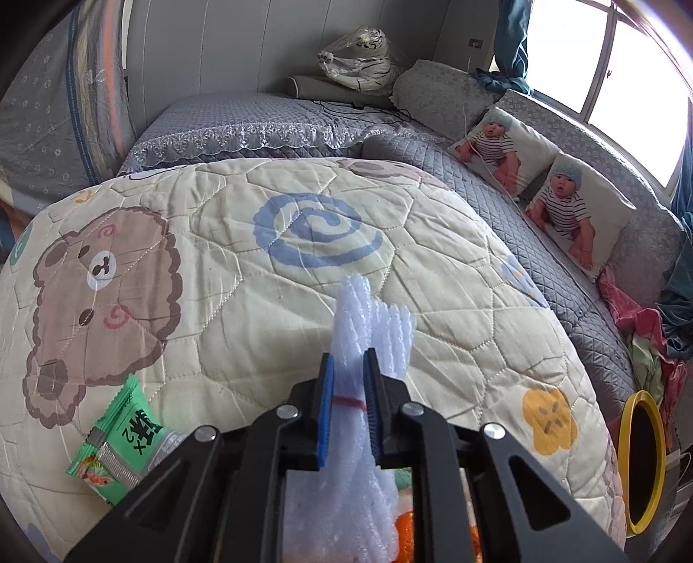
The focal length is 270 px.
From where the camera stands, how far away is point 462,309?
0.202 m

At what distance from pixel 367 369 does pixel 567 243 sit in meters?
0.975

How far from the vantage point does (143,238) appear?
19.1 centimetres

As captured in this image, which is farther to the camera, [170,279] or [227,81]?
[227,81]

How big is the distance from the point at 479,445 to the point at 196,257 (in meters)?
0.219

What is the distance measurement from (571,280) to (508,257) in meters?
0.551

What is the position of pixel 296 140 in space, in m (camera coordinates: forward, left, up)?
(0.867, 0.191, 0.581)

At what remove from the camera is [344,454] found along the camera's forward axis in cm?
10.4

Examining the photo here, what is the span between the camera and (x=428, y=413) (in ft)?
0.248

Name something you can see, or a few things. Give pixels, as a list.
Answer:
- yellow-rimmed bin (641, 464)
- green snack wrapper (121, 442)
- bagged plush toy (360, 56)

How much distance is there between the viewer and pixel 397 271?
8.46 inches

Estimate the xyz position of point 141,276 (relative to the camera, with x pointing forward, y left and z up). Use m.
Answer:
(0.167, 0.165, 0.015)

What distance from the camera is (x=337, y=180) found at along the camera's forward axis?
297mm

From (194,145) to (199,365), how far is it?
0.911m

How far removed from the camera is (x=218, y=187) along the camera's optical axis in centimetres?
25.4

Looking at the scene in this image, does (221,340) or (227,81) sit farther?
(227,81)

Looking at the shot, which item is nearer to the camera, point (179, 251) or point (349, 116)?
point (179, 251)

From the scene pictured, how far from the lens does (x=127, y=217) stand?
202mm
